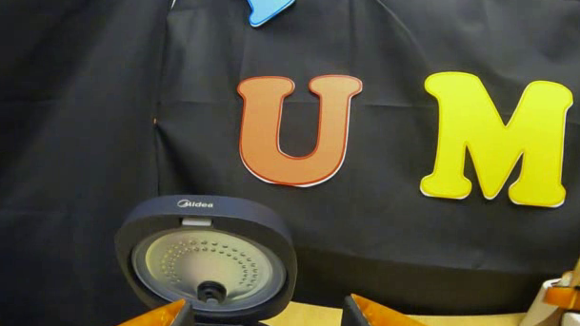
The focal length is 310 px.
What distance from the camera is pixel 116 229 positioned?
760mm

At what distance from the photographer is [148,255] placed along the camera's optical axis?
1.057 ft

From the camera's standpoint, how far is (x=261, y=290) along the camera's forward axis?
37.0cm

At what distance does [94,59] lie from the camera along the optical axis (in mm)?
681

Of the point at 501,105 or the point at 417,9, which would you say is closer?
the point at 501,105

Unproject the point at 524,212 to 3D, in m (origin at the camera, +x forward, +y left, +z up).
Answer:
(0.478, -0.488, -0.106)

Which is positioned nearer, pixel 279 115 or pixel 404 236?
pixel 404 236

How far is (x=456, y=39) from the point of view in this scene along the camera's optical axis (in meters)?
0.518

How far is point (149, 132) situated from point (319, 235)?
598 mm

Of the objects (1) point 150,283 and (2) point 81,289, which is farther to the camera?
(2) point 81,289

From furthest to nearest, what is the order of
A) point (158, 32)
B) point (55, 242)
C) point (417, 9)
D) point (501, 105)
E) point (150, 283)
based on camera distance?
point (158, 32), point (55, 242), point (417, 9), point (501, 105), point (150, 283)

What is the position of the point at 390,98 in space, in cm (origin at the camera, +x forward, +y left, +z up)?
(61.4, -21.9, 16.0)

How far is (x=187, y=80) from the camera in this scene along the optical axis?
0.820m

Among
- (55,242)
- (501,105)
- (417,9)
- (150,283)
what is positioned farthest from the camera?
(55,242)

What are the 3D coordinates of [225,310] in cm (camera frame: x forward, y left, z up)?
(36.2, 8.7, -23.0)

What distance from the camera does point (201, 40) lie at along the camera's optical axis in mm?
821

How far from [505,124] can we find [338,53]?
1.371 ft

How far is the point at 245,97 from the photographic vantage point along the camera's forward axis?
2.542 ft

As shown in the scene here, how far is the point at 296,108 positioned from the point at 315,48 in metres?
0.181

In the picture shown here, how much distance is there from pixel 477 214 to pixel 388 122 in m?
0.294

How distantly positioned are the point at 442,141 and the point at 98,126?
2.814 feet

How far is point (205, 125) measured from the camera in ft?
2.626

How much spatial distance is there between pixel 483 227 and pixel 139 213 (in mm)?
619
